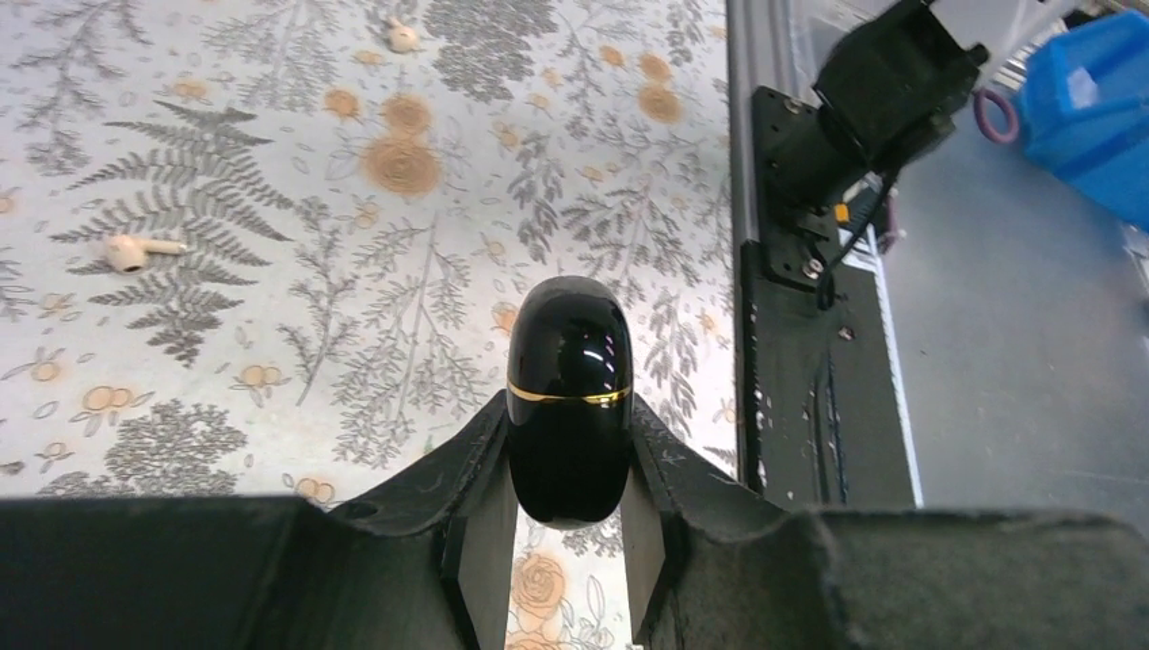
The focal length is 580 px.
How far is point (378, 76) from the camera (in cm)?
37.8
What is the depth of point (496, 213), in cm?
36.6
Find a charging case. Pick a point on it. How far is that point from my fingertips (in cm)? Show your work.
Where the fingertips would meet: pixel (568, 404), depth ~ 14.9 cm
Charging case: pixel (569, 393), depth ~ 9.4 cm
Ahead = object depth - fingertip depth = 9.4 - 14.9 = -5.5 cm
Right of the fingertips ~ 0.1 cm
Down from the fingertips ~ -0.9 cm
Straight-line distance = sqrt(ahead**2 + right**2 + down**2) = sqrt((-5.5)**2 + 0.1**2 + (-0.9)**2) = 5.6 cm
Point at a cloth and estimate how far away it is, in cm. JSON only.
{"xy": [271, 325], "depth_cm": 29.0}
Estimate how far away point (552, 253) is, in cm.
36.8
